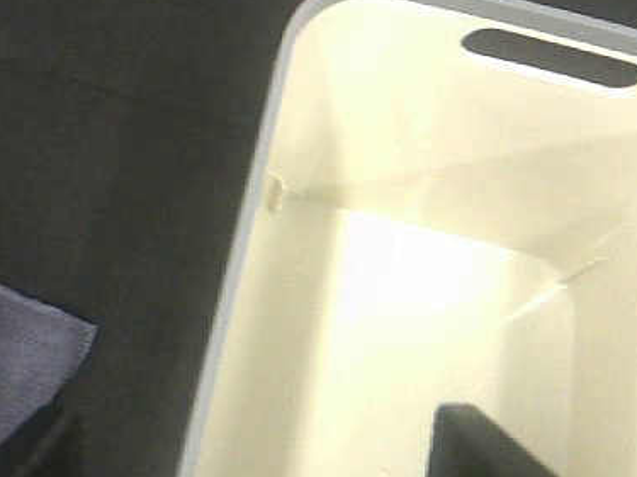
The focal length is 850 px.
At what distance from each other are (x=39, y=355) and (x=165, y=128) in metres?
0.157

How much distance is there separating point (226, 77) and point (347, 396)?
0.698 ft

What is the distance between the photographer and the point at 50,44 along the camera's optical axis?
518mm

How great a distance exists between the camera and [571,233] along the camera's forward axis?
1.714ft

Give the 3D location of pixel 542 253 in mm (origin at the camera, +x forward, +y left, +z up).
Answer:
(546, -140, -10)

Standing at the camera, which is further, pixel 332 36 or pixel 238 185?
pixel 238 185

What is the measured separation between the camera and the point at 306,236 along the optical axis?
51.9 cm

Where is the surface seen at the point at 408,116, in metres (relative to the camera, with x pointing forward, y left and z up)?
(0.425, -0.044, 0.060)

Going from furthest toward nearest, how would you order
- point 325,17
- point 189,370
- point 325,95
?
1. point 189,370
2. point 325,95
3. point 325,17

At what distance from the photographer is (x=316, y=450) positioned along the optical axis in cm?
48.0

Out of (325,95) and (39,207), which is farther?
(39,207)

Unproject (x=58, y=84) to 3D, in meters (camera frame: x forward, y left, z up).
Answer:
(0.512, 0.159, 0.095)

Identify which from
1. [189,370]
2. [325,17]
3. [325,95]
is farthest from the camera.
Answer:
[189,370]

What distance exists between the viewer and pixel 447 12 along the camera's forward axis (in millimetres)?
349

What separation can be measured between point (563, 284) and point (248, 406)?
21.4cm

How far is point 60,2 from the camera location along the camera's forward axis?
1.735ft

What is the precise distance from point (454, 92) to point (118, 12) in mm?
244

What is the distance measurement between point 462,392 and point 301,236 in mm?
133

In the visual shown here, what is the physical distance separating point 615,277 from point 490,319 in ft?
0.246

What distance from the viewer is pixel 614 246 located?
505mm

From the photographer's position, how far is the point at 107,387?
1.521ft

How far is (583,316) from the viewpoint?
1.721 feet

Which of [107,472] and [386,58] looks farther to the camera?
[107,472]
